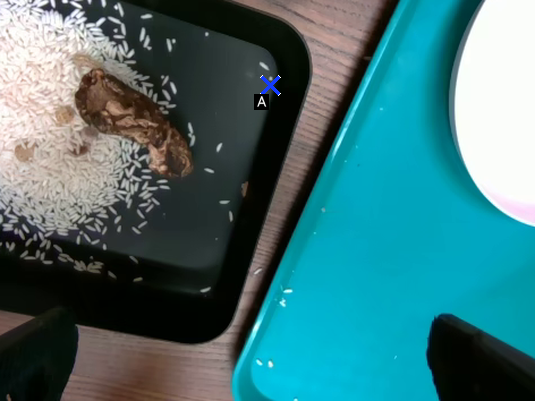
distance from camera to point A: 21.5 cm
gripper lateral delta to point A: 1.0 cm to the right
